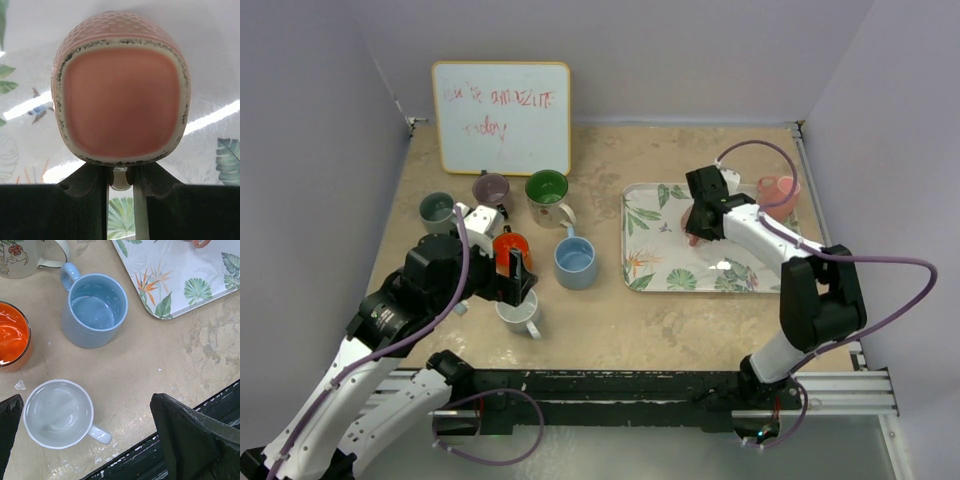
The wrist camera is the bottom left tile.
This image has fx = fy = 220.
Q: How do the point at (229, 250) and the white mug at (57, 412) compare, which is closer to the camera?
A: the white mug at (57, 412)
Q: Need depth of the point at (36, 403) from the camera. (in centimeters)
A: 33.0 cm
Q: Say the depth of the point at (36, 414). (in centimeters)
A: 33.1 cm
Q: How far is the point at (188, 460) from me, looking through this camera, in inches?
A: 4.1 in
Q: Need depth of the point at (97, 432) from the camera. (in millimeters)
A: 285 mm
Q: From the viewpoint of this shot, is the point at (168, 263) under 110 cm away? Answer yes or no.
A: yes
